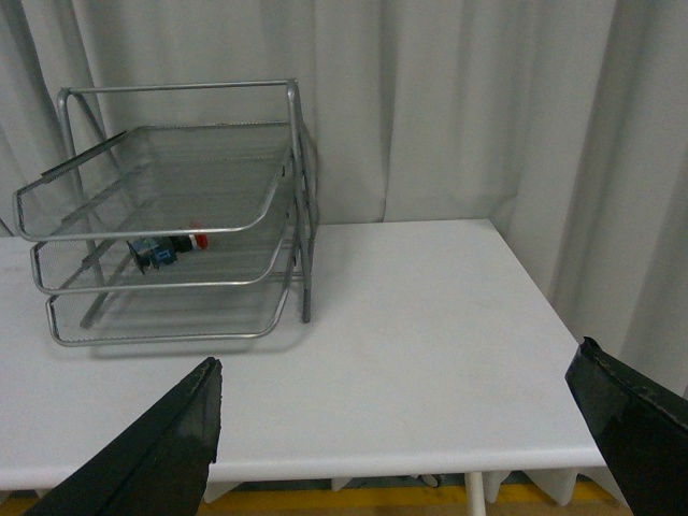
(1) What's the distance from my viewpoint to the spot at pixel 512,247?
Solution: I'd estimate 73.6 centimetres.
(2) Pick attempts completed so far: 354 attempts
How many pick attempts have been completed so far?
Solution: So far, 354 attempts have been completed.
(3) Which is the more faraway one, the spot at pixel 215,412 or the rack at 301,226?
Solution: The rack at 301,226 is further away.
(4) Measure the spot at pixel 215,412 to the rack at 301,226, straight line.
Solution: About 45.0 centimetres, straight-line.
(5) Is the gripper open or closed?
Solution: It is open.
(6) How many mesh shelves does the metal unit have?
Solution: It has three mesh shelves.
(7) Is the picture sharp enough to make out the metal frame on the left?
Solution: Yes, the metal frame on the left is clear and easy to make out.
